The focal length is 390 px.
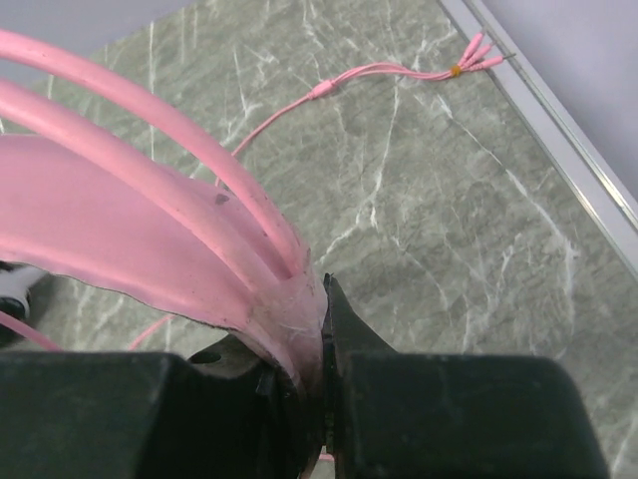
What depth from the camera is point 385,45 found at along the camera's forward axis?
1.475 ft

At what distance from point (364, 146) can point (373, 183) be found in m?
0.044

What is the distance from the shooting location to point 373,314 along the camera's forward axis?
14.58 inches

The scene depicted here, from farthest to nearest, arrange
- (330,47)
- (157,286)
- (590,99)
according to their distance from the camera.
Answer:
(330,47)
(590,99)
(157,286)

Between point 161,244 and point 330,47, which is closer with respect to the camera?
point 161,244

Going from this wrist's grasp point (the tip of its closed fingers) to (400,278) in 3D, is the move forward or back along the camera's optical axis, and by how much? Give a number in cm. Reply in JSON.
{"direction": "forward", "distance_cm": 22.6}

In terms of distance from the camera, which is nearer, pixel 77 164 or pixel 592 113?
pixel 77 164

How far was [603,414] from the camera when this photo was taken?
319mm

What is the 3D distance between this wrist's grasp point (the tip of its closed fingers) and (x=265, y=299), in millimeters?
66

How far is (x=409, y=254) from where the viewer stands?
14.97 inches

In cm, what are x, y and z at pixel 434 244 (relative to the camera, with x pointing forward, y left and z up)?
(37.9, -10.4, -0.7)

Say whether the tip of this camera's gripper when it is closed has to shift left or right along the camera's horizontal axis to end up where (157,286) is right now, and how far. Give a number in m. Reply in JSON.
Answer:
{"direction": "left", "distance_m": 0.028}

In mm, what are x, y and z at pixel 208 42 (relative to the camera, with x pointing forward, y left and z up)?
(494, 149, 247)

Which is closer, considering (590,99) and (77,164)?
(77,164)

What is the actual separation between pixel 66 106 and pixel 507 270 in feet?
1.846

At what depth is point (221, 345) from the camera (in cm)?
8.4

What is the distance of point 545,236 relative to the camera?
364 mm

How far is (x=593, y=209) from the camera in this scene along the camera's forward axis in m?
0.366

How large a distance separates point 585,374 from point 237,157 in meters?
0.396

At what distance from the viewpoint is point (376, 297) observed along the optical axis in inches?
14.73

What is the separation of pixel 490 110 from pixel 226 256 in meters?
0.404

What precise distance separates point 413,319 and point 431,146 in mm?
179

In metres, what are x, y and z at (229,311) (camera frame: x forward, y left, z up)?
(0.078, 0.019, -0.015)

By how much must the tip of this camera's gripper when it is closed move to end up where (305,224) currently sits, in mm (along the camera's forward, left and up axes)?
(257, 16, 32)

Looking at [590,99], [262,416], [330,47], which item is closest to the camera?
[262,416]

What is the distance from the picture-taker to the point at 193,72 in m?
0.485

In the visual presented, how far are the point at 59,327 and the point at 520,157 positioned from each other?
51.5 centimetres
